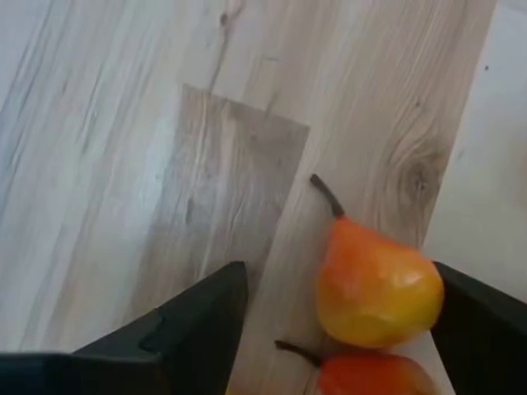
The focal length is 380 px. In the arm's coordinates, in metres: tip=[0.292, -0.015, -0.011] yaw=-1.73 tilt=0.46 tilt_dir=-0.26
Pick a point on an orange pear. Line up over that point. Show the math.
Orange pear: at (377, 284)
Going straight down, the gripper lands at: (340, 277)
Gap right in the picture: about 0.006 m
Gap up in the picture: about -0.001 m
Picture right, in the arm's axes = (cos(yaw), sin(yaw)) = (cos(-1.73), sin(-1.73)) = (-0.159, -0.987)
Picture up, in the arm's axes = (-sin(yaw), cos(yaw)) = (0.987, -0.159)
Move = gap right * picture right + gap up * picture up = 0.006 * (-0.159, -0.987) + (-0.001) * (0.987, -0.159) = (-0.002, -0.006) m
Goal = tip + move = (0.292, -0.015) + (-0.002, -0.006) = (0.290, -0.021) m
Distance to move = sqrt((-0.002)^2 + (-0.006)^2) = 0.006 m
Already lined up (within 0.02 m)? 0.006 < 0.02, so yes
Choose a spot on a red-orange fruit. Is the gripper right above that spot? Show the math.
Red-orange fruit: at (379, 388)
Going straight down, the gripper lands at: (340, 277)
Gap right in the picture: about 0.008 m
Gap up in the picture: about -0.027 m
Picture right, in the arm's axes = (cos(yaw), sin(yaw)) = (cos(-1.73), sin(-1.73)) = (-0.159, -0.987)
Picture up, in the arm's axes = (-sin(yaw), cos(yaw)) = (0.987, -0.159)
Move = gap right * picture right + gap up * picture up = 0.008 * (-0.159, -0.987) + (-0.027) * (0.987, -0.159) = (-0.028, -0.004) m
Goal = tip + move = (0.292, -0.015) + (-0.028, -0.004) = (0.264, -0.019) m
Distance to move = sqrt((-0.028)^2 + (-0.004)^2) = 0.028 m
Lined up (within 0.02 m)? 0.028 >= 0.02, so no
